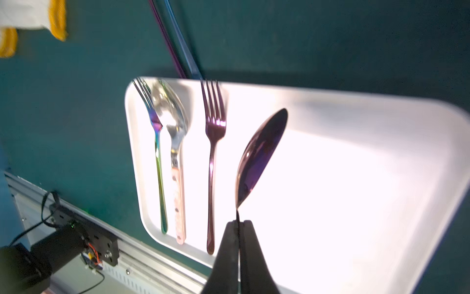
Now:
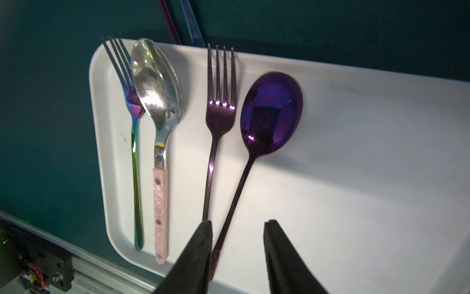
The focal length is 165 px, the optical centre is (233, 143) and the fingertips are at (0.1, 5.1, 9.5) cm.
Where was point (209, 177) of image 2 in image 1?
[210, 174]
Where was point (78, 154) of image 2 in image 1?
[119, 160]
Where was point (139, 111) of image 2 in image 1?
[160, 128]
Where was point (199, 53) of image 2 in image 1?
[195, 83]
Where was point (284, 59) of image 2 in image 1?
[256, 85]
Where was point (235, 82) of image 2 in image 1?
[223, 105]
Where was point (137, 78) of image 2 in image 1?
[156, 105]
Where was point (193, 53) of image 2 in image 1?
[191, 84]
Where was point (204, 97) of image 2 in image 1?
[202, 115]
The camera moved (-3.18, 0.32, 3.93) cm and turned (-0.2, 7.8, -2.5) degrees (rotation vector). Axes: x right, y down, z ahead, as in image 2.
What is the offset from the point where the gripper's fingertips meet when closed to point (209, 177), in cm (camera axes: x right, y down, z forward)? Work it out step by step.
Match in image 1: (210, 174)
Lens distortion: small
With the camera's turn undone = (210, 174) rotated by (0.2, -7.8, 2.5) degrees = (185, 173)
Parallax in x = 185 - 209 = -24 px
Pixels from centre = 185 - 233 = -48 px
Depth = (focal length * move right - pixels from centre * move ahead) / parallax = (165 * (-3.18) - (-48) * 3.93) / (-24) = (-524.7 - (-188.64)) / (-24) = -336.06 / (-24) = 14.0 cm
Right of the camera ~ -2.1 cm
Down from the camera ~ 2.7 cm
Offset = (right, down, depth) - fingertips = (-2.1, 2.7, 14.0) - (0.1, 5.1, 9.5) = (-2.2, -2.4, 4.5) cm
Would closing now pinch that exact spot? no
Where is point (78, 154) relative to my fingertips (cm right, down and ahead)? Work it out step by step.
Match in image 1: (119, 160)
Lens distortion: small
With the camera's turn undone = (119, 160) rotated by (0.2, -7.8, 2.5) degrees = (81, 155)
Parallax in x = 81 - 78 = 3 px, too small to triangulate
Depth ~ 18.8 cm
Right of the camera = (x - centre x) * depth / focal length = (78 - 233) * 18.8 / 165 = -17.7 cm
Down from the camera = (y - centre y) * depth / focal length = (154 - 143) * 18.8 / 165 = 1.3 cm
Offset = (right, down, depth) - fingertips = (-17.7, 1.3, 18.8) - (0.1, 5.1, 9.5) = (-17.8, -3.8, 9.3) cm
Would closing now pinch that exact spot? no
